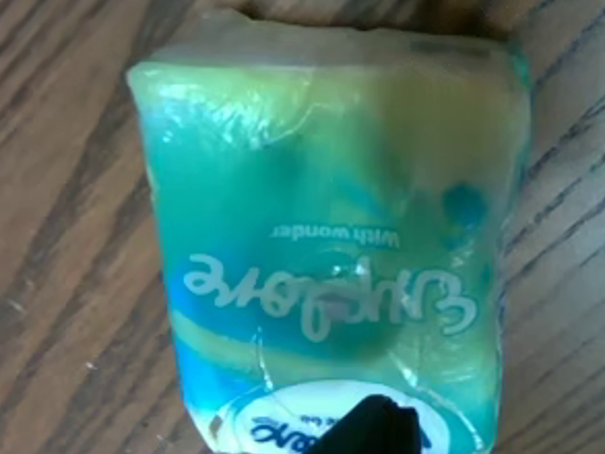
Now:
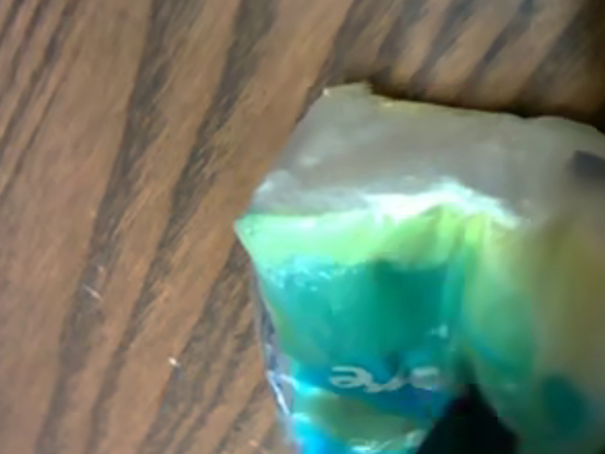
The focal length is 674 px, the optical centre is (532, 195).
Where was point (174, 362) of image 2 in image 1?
[90, 366]
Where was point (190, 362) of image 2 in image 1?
[107, 365]
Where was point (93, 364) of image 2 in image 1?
[1, 375]
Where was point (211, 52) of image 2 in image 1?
hidden
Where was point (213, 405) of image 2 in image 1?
[124, 404]
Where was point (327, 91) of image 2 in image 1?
moved
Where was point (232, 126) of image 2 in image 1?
hidden
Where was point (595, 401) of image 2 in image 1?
moved
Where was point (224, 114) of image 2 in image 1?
hidden
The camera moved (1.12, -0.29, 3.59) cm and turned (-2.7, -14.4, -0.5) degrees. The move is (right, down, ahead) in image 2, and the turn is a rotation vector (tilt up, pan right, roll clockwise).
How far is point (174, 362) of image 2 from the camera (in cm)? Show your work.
Same point in image 1: (90, 366)
Lens distortion: too large to triangulate
Depth ≈ 12.3 cm
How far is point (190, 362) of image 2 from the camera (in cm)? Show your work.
Same point in image 1: (107, 365)
Lens distortion: small
Without the rotation = (107, 365) rotated by (2.7, 14.4, 0.5) degrees = (317, 312)
Disparity in x = 317 - 190 = 127 px
Pixels from centre = 317 - 532 = -215 px
Depth = (focal length × move right - pixels from centre × move ahead) / disparity = (674 × 1.12 - (-215) × 3.59) / 127 = (754.88 - (-771.85)) / 127 = 1526.73 / 127 = 12.0 cm
